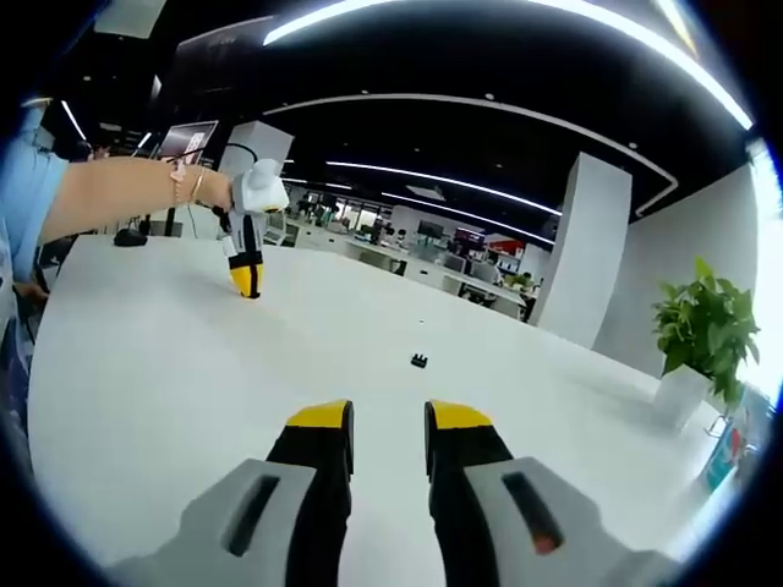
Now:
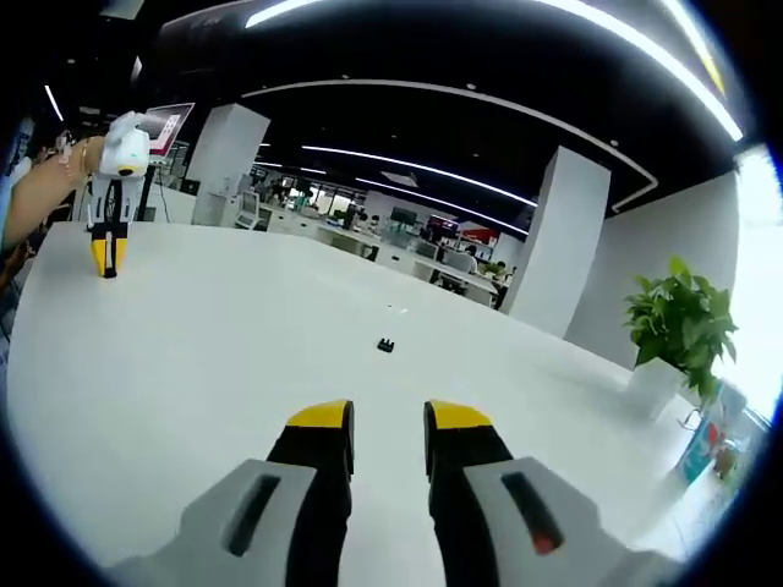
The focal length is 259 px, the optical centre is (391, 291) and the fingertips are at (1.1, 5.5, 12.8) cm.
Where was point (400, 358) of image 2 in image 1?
[432, 373]
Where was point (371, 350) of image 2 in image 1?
[403, 365]
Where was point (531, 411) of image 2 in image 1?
[558, 423]
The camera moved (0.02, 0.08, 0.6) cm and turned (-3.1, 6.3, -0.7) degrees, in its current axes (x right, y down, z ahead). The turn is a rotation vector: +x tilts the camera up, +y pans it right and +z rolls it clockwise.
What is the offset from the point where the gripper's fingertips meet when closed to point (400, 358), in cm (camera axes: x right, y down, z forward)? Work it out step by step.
Same point in image 1: (432, 373)
Lens distortion: small
With the camera's turn undone = (432, 373) rotated by (3.1, -6.3, 0.7) degrees = (402, 357)
Parallax in x = 402 - 400 = 2 px, too small to triangulate
Depth by eye ≈ 32.1 cm
Right of the camera ≈ 1.2 cm
Down from the camera ≈ 8.5 cm
Offset = (right, down, depth) - fingertips = (1.2, 8.5, 32.1) - (1.1, 5.5, 12.8) = (0.1, 3.0, 19.3) cm
Between the fingers? no
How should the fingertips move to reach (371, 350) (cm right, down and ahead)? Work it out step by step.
Same point in image 1: (403, 365)
Lens distortion: small
With the camera's turn undone = (403, 365) rotated by (3.1, -6.3, 0.7) degrees = (374, 350)
Parallax in x = 374 - 371 = 3 px, too small to triangulate
Depth by eye ≈ 31.7 cm
Right of the camera = (x - centre x) * depth / focal length = (371 - 391) * 31.7 / 259 = -2.4 cm
Down from the camera = (y - centre y) * depth / focal length = (350 - 291) * 31.7 / 259 = 7.2 cm
Offset = (right, down, depth) - fingertips = (-2.4, 7.2, 31.7) - (1.1, 5.5, 12.8) = (-3.5, 1.7, 18.9) cm
Between the fingers? no
